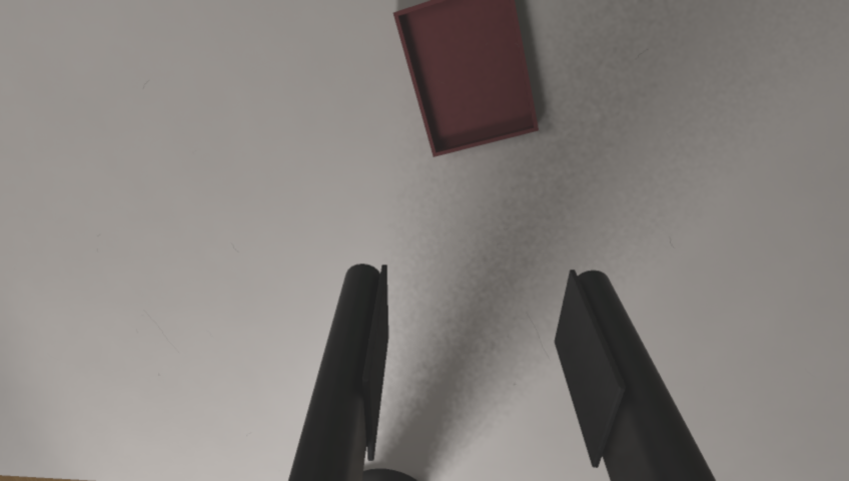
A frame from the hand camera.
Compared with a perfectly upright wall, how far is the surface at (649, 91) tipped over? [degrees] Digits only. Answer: 90
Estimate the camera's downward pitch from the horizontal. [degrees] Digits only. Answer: 64
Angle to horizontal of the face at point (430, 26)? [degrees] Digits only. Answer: 0
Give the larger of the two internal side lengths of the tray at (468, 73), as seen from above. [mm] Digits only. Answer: 85
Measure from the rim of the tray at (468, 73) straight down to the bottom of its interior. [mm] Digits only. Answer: 8
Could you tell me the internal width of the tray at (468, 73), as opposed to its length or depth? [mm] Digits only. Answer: 65
